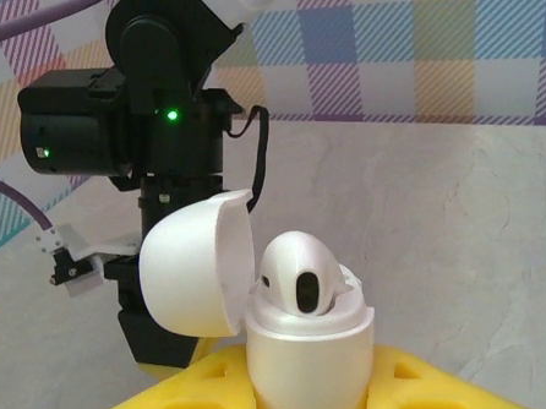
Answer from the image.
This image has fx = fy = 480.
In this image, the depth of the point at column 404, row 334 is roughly 15.3 inches.
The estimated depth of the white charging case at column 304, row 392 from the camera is 2.7 inches.
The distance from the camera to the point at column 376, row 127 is 28.1 inches.
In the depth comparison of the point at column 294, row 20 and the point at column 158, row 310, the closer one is the point at column 158, row 310.
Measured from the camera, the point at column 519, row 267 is 16.7 inches away.
